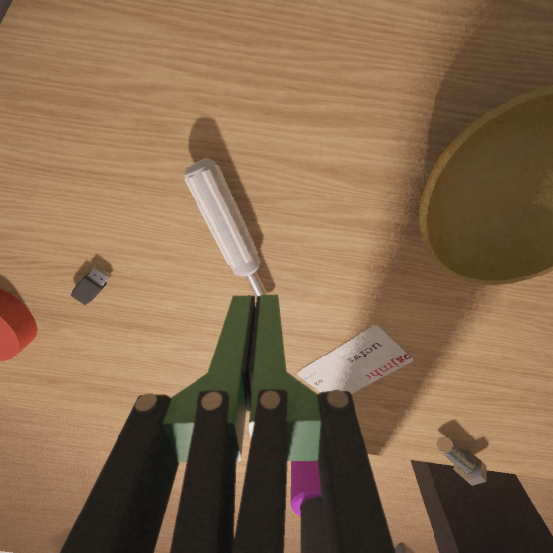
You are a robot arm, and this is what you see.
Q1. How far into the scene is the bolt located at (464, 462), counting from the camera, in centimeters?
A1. The distance between the lens and the bolt located at (464, 462) is 28.4 cm.

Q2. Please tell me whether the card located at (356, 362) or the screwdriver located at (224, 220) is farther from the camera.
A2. From the camera's viewpoint, the farther of the card located at (356, 362) and the screwdriver located at (224, 220) is the card.

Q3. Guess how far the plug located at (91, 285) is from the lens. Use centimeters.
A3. Measured from the camera, the plug located at (91, 285) is 21.3 cm away.

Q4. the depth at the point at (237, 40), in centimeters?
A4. Measured from the camera, the point at (237, 40) is 14.3 cm away.

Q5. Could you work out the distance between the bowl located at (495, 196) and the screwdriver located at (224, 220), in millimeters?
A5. Measured point to point, the bowl located at (495, 196) and the screwdriver located at (224, 220) are 159 mm apart.

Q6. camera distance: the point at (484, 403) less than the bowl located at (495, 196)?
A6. nope

